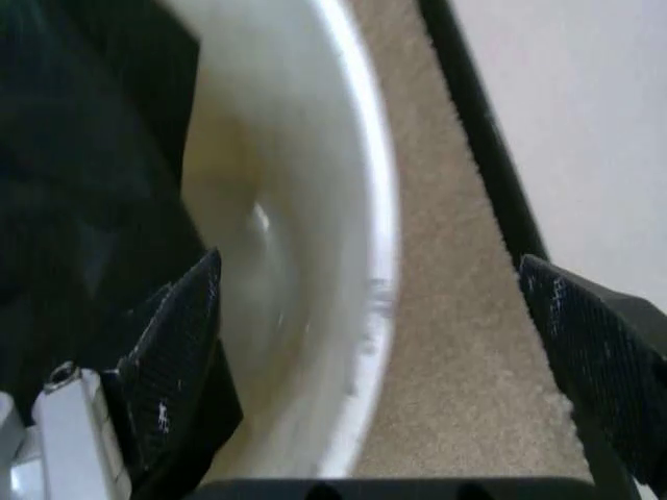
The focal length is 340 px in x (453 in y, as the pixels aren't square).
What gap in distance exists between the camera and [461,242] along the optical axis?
436 mm

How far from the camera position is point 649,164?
0.864 feet

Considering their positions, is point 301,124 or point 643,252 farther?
point 643,252

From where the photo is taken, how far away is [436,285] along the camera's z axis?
426 millimetres

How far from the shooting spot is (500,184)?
0.421 meters

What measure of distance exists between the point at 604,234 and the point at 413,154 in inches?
8.39

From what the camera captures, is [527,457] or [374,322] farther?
[527,457]

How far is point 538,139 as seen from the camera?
0.354 metres

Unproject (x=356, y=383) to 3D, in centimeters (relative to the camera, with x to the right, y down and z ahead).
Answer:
(1.0, 3.7, 12.5)

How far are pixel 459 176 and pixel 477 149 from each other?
34 millimetres

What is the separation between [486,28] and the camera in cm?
37.2

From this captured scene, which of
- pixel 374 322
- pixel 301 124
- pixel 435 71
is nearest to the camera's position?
pixel 374 322

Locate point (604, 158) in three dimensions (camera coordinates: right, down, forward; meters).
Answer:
(0.241, -0.061, 0.294)

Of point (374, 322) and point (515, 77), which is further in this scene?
point (515, 77)

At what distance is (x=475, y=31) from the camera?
387 millimetres

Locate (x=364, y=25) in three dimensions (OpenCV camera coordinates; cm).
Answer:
(4.4, -22.7, 44.9)

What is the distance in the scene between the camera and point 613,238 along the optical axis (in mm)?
309

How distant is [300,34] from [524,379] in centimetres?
42.1

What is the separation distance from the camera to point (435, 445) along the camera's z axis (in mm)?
404

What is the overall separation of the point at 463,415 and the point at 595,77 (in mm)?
297

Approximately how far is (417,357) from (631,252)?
0.221 metres

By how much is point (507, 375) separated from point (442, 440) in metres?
0.104

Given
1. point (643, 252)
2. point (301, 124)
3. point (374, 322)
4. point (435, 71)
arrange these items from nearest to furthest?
1. point (374, 322)
2. point (301, 124)
3. point (643, 252)
4. point (435, 71)
